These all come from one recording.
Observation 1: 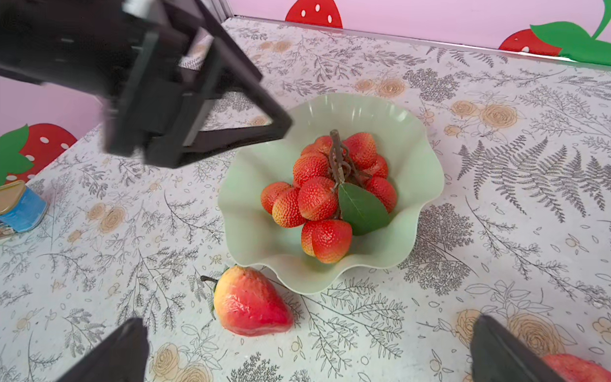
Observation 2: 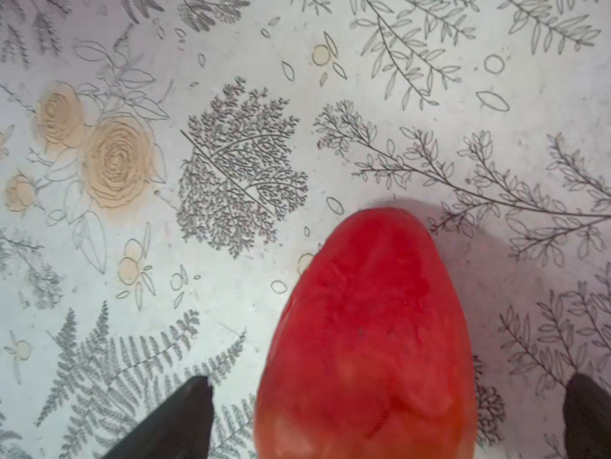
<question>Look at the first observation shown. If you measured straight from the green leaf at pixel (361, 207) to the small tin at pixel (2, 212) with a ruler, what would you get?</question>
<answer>approx. 0.505 m</answer>
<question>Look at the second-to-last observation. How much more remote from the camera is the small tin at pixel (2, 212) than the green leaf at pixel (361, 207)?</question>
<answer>approx. 0.172 m</answer>
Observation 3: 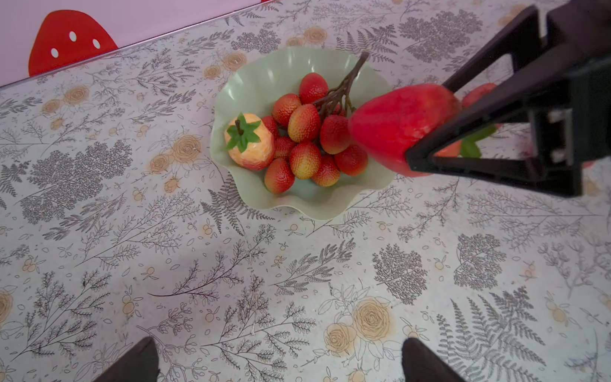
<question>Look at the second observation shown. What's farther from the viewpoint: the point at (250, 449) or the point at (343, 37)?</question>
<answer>the point at (250, 449)</answer>
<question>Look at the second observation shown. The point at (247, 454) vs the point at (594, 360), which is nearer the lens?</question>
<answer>the point at (594, 360)</answer>
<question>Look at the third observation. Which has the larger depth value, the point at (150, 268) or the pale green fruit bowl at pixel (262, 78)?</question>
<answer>the pale green fruit bowl at pixel (262, 78)</answer>
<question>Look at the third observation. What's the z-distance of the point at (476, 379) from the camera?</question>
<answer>approx. 0.250 m</answer>
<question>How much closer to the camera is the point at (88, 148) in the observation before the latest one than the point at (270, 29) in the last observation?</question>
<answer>0.268 m</answer>
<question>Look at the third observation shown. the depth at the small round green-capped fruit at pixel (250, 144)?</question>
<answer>approx. 0.259 m</answer>
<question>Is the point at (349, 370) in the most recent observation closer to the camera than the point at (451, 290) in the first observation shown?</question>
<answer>yes</answer>
